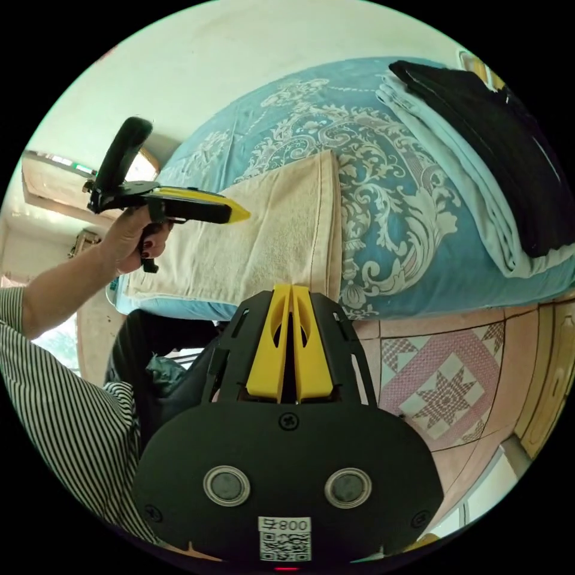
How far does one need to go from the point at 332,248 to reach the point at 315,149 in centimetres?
20.8

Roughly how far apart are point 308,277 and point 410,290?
12.3 cm

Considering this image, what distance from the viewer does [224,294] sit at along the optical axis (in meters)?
0.26

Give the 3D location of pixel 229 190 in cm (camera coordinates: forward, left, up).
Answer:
(31.3, 13.0, 22.6)

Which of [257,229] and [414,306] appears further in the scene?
[257,229]

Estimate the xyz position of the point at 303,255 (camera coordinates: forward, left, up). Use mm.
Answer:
(206, -17, 49)

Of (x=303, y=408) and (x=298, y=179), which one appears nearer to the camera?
(x=303, y=408)

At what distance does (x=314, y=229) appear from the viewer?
0.661 feet

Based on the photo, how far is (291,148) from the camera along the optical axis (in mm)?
259

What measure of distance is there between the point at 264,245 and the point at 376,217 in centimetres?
15.6

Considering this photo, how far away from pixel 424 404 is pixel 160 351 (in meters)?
1.15

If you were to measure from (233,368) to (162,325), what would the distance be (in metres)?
0.65

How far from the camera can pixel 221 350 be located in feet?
0.24

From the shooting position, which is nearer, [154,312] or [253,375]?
[253,375]

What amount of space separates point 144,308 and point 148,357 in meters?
0.19

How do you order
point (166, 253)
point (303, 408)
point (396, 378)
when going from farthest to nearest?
point (396, 378)
point (166, 253)
point (303, 408)

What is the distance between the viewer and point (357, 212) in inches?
7.29

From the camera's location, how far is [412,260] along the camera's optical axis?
15.4 cm

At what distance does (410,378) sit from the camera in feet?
1.90

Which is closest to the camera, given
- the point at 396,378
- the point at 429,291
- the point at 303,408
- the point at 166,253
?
the point at 303,408

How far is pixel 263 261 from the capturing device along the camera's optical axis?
23.5 centimetres

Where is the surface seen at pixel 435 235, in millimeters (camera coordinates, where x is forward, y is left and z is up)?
(139, -162, 66)

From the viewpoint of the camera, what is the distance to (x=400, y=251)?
158 mm
